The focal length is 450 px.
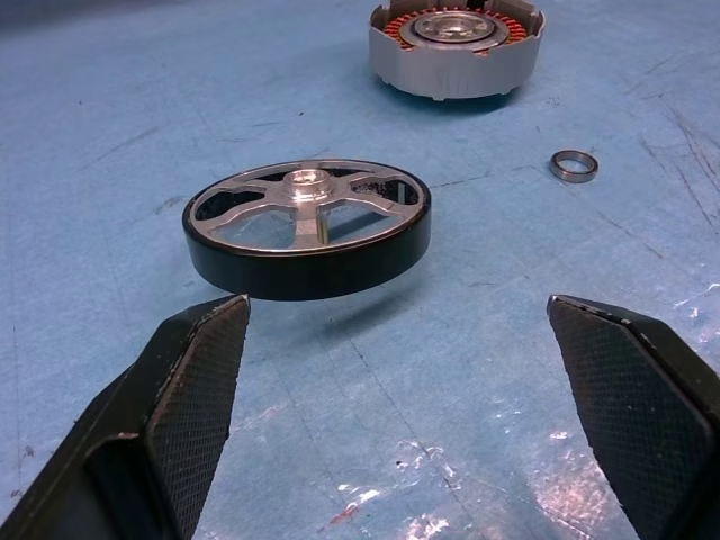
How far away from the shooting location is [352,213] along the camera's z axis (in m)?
0.185

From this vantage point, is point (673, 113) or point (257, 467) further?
point (673, 113)

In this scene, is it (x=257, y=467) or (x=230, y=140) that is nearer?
(x=257, y=467)

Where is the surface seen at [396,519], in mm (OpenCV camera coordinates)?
(9, 65, 116)

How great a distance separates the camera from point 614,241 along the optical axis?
18.2 centimetres

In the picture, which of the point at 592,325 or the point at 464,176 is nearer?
the point at 592,325

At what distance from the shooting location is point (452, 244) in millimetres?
183

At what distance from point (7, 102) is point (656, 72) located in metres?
0.418

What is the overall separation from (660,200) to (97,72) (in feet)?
1.166

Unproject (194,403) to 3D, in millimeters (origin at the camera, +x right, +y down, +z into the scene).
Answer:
(-28, 22, 73)

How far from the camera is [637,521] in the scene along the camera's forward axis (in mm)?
73

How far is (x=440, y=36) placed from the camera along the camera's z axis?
239mm

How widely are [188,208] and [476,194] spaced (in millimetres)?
124

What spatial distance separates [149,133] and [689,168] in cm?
28.3

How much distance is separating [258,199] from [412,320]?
0.074 meters

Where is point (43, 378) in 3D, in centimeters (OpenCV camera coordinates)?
(-10.8, 3.5, 14.7)

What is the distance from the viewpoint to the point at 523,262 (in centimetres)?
17.5

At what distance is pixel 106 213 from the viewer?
0.204 meters

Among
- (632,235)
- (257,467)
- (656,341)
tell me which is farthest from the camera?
(632,235)

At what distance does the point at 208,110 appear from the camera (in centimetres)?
26.3

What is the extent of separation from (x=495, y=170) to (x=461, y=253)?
6.0 centimetres

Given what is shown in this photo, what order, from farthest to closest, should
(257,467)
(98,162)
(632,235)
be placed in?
(98,162) → (632,235) → (257,467)

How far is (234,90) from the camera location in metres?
0.279
